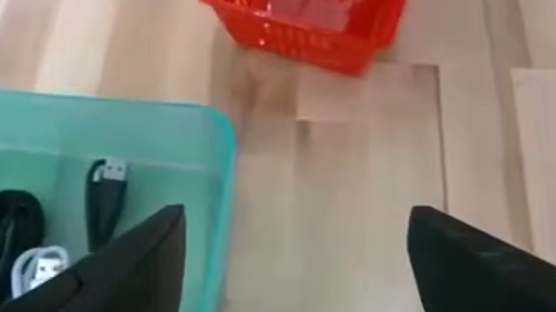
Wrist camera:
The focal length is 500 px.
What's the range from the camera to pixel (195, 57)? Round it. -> Roughly 13 in from the viewpoint.
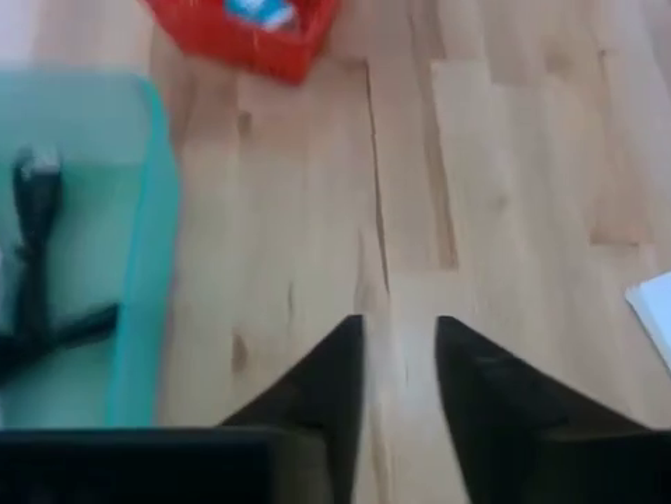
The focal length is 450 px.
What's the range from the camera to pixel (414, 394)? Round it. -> Roughly 10 in from the viewpoint.
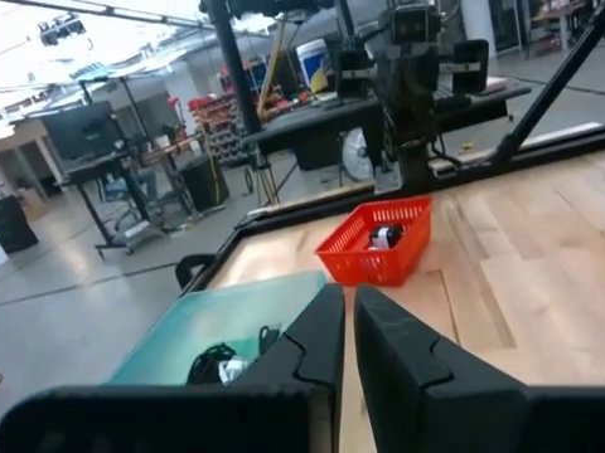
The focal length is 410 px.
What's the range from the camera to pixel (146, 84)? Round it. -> Roughly 175 in from the viewpoint.
